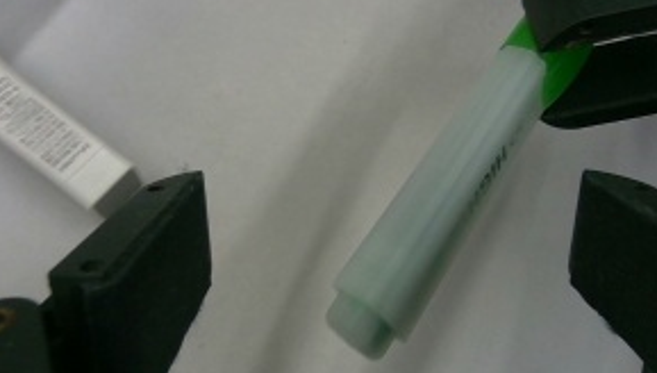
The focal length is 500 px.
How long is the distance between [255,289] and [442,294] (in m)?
0.07

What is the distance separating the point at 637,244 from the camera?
79 millimetres

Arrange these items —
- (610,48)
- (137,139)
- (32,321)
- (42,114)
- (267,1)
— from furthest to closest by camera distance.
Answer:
(267,1) > (137,139) > (42,114) > (610,48) > (32,321)

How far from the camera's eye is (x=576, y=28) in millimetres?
109

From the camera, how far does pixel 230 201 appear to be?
181mm

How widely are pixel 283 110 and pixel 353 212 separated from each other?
0.163ft

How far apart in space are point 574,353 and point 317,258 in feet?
0.32

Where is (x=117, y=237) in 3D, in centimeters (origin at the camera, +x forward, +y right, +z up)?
(7.5, -3.1, -0.8)

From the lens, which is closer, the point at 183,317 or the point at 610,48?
the point at 183,317

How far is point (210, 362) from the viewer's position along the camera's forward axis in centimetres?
16.2

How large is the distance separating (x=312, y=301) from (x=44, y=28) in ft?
0.49

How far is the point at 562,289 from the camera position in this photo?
0.18 m

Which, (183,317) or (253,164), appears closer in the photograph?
(183,317)

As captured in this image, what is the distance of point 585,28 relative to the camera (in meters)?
0.11

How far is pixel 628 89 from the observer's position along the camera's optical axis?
130 mm

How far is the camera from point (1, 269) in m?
0.16

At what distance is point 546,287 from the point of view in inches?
7.17

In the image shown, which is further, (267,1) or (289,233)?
(267,1)

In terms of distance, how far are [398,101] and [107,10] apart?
125 mm

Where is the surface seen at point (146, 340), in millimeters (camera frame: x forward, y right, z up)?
(76, -27, -23)

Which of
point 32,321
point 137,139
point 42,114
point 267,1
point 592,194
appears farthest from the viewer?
point 267,1

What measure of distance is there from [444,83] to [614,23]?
0.10 meters

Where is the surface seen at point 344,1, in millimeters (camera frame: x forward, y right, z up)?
(218, 7, 83)
